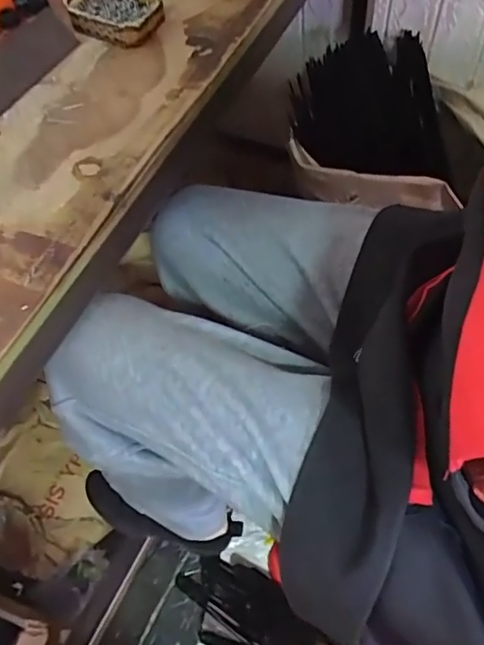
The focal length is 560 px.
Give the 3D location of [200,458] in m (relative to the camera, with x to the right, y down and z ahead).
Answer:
(-0.033, 0.109, 0.446)

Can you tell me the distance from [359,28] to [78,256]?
70.1cm

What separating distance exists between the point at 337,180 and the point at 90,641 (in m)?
0.763

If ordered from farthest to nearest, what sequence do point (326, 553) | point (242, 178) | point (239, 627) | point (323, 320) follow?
1. point (242, 178)
2. point (239, 627)
3. point (323, 320)
4. point (326, 553)

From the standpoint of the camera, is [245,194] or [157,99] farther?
[245,194]

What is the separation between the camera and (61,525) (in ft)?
3.322

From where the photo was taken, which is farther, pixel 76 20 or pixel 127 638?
pixel 127 638

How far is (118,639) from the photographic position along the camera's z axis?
3.105 feet

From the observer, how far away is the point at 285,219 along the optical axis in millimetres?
588

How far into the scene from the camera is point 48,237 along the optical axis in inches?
16.60

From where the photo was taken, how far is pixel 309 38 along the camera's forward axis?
3.076 ft

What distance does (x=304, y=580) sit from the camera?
39.2 cm

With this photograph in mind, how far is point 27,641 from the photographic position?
0.755 metres

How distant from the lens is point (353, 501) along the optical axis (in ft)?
1.316

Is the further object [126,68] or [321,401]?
[126,68]

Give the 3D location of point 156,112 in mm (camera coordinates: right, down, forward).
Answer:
(-72, -177, 477)

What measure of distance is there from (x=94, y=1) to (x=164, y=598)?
887 millimetres

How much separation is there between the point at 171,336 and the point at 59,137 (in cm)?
19.0

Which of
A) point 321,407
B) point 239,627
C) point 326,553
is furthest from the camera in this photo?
point 239,627

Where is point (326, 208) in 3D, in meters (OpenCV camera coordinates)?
(0.089, -0.120, 0.591)

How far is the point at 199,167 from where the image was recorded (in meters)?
1.089

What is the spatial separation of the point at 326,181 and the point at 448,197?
0.186 metres

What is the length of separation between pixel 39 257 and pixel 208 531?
496 millimetres
